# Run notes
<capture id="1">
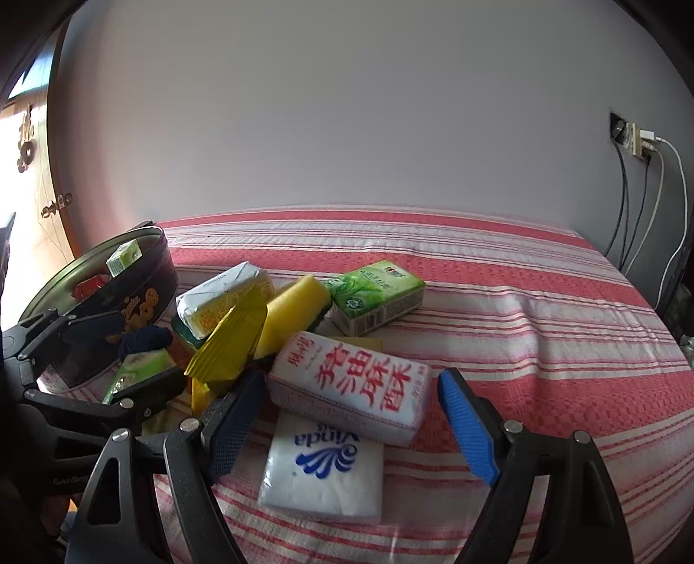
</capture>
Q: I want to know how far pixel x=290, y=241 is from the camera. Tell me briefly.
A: The depth is 35.1 centimetres.
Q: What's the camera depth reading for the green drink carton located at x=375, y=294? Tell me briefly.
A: It's roughly 19.1 centimetres from the lens.
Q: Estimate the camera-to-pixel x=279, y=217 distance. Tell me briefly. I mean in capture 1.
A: 45.3 centimetres from the camera.
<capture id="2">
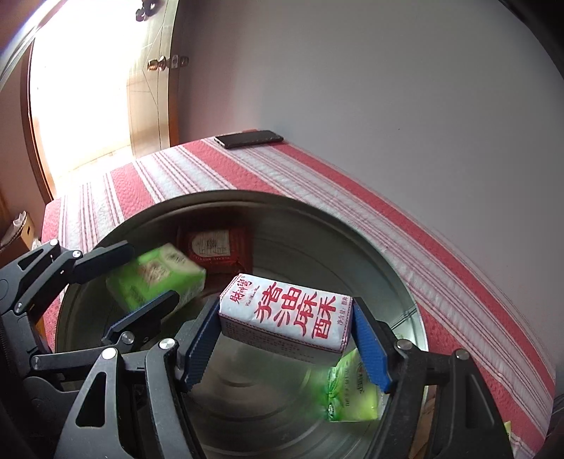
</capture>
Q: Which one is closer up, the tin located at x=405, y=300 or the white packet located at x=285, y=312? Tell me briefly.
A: The white packet is the nearer one.
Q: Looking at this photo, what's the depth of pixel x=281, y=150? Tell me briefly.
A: Roughly 44.2 centimetres.
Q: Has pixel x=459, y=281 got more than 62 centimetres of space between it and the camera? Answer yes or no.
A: No
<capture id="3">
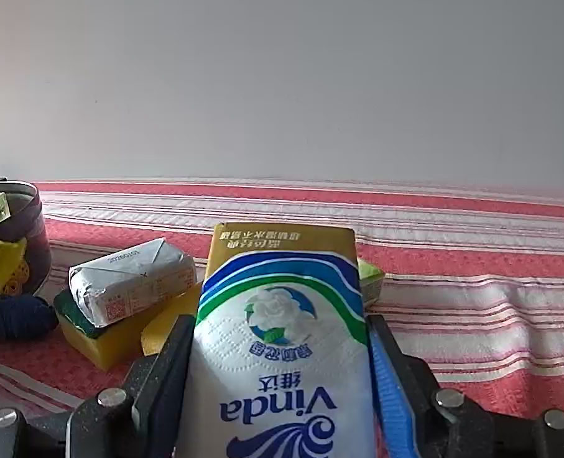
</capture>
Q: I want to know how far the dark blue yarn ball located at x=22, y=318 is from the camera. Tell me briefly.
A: It's 18.5 centimetres away.
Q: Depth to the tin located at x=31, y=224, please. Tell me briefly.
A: 25.1 centimetres or so.
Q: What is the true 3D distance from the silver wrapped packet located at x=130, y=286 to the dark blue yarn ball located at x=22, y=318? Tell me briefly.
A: About 8.2 centimetres apart.
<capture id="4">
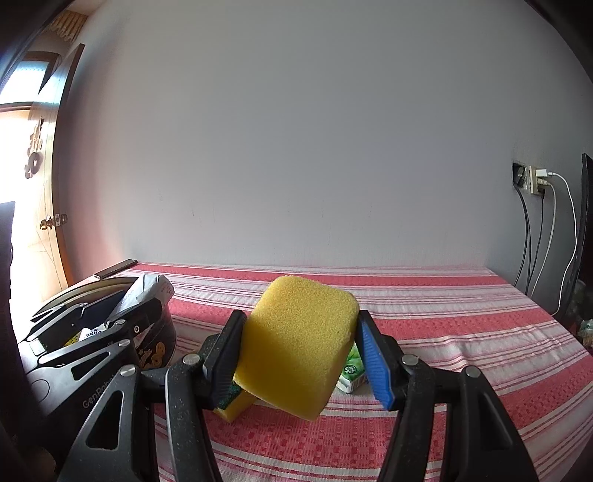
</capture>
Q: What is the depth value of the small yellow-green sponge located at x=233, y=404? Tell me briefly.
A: It's roughly 15.1 centimetres from the lens.
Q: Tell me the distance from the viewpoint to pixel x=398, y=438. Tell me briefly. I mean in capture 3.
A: Approximately 7.3 centimetres.
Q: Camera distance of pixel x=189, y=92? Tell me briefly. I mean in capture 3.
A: Somewhere near 53.0 centimetres.
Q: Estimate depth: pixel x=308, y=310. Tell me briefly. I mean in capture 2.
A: Looks like 9.8 centimetres.
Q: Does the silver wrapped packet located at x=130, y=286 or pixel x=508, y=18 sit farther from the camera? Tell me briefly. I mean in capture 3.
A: The more distant is pixel x=508, y=18.
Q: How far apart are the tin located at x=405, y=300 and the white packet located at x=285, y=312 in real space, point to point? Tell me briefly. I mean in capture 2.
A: Best guess: 10.6 centimetres.
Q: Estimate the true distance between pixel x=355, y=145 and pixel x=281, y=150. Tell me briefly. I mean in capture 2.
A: Straight line: 15.8 centimetres.
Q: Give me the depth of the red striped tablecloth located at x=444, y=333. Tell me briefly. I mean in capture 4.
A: That's 25.1 centimetres.
